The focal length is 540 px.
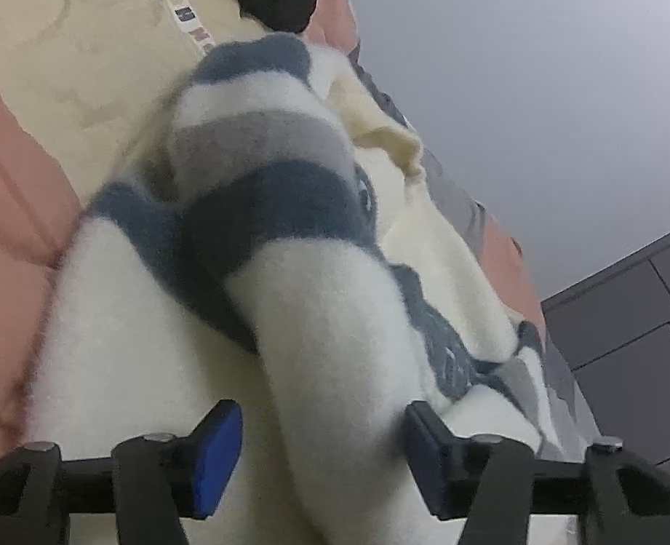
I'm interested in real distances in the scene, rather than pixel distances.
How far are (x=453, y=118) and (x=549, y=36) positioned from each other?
0.428 meters

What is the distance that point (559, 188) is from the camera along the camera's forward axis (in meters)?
1.782

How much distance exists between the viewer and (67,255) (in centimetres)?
18.1

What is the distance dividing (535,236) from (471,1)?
88.0 cm

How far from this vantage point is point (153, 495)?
0.079 m

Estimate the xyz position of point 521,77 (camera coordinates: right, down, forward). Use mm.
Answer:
(599, -629, 1587)

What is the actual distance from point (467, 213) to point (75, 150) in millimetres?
581

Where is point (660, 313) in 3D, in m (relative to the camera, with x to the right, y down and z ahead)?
(1.094, 0.131, 1.578)

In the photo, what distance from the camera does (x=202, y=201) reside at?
0.207m

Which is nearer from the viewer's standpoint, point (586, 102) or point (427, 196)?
point (427, 196)

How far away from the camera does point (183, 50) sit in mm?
337

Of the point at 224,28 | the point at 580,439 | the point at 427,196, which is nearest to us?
the point at 224,28

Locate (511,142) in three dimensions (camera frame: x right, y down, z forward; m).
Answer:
(0.594, -0.439, 1.720)

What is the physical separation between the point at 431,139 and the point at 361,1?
0.511m

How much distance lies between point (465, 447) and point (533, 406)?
1.311 ft

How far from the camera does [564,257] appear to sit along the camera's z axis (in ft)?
6.340

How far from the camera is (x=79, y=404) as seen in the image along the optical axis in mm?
146

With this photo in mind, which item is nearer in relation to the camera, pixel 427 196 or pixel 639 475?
pixel 639 475

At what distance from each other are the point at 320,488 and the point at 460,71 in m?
1.663

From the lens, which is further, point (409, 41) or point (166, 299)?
point (409, 41)

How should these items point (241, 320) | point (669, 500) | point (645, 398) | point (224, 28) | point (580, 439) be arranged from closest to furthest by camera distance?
point (669, 500)
point (241, 320)
point (224, 28)
point (580, 439)
point (645, 398)

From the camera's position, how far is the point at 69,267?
0.566ft

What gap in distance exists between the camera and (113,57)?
0.877 ft
